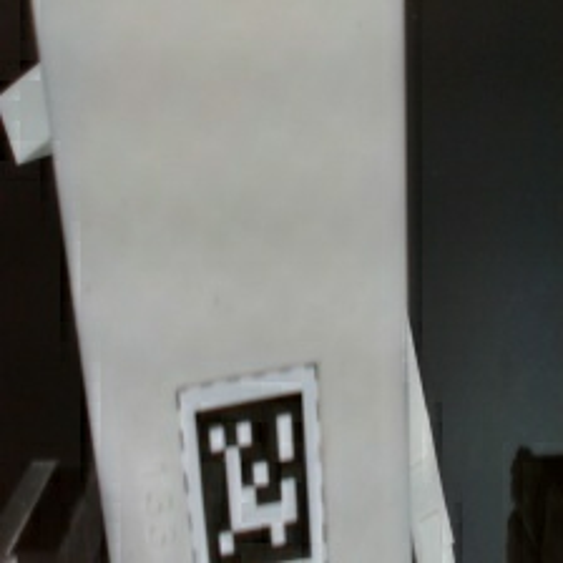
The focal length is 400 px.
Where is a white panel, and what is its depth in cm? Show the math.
Location: (240, 227)
Opposite edges: (71, 282), (405, 280)
Size in the image = sqrt((405 - 71)**2 + (282 - 280)**2) = 334 px
Real size ~ 5.6 cm
Distance = focal length * real size / size in the image = 400 * 5.6 / 334 = 6.7 cm
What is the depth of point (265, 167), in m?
0.064
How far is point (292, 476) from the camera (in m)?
0.072
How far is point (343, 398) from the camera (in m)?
0.069
